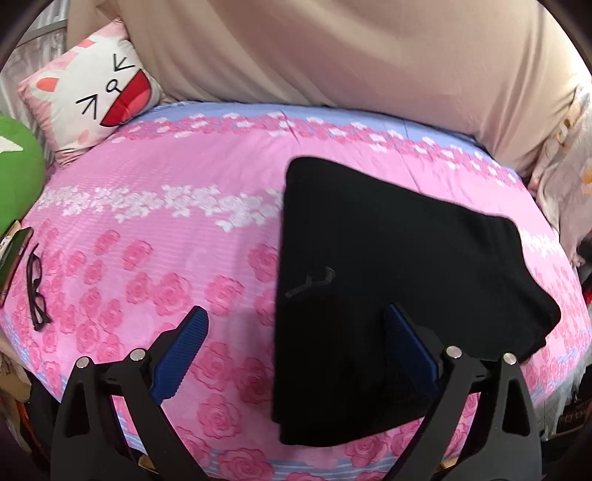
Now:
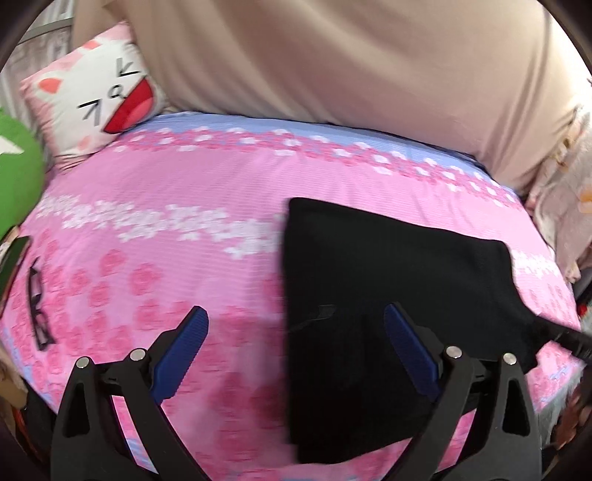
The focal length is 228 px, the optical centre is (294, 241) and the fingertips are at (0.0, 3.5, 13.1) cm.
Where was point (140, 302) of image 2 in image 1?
[132, 276]
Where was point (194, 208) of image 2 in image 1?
[187, 187]
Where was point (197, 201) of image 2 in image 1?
[190, 180]
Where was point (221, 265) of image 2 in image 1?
[211, 237]
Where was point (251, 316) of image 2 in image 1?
[238, 285]
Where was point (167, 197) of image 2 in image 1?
[162, 179]
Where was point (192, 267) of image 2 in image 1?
[182, 240]
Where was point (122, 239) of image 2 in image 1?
[117, 220]
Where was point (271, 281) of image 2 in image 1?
[259, 250]
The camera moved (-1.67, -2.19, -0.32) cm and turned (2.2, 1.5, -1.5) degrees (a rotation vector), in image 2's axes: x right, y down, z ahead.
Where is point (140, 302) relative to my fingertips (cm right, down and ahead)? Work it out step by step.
Match in image 1: (132, 276)
Lens distortion: too large to triangulate
Depth by eye ~ 18.4 cm
Right of the camera ~ -15.3 cm
Down from the camera ~ 6.1 cm
From the fingertips = (right, down, depth) - fingertips = (-15.3, 6.1, 18.4) - (0.0, 3.5, 13.1) = (-15.3, 2.6, 5.3) cm
Between the fingers? no
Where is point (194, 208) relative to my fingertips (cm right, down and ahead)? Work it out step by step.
Match in image 1: (187, 187)
Lens distortion: too large to triangulate
Depth by eye ~ 27.9 cm
Right of the camera ~ -13.1 cm
Down from the camera ~ -4.3 cm
From the fingertips = (right, down, depth) - fingertips = (-13.1, -4.3, 27.9) - (0.0, 3.5, 13.1) = (-13.1, -7.8, 14.8) cm
Between the fingers? no
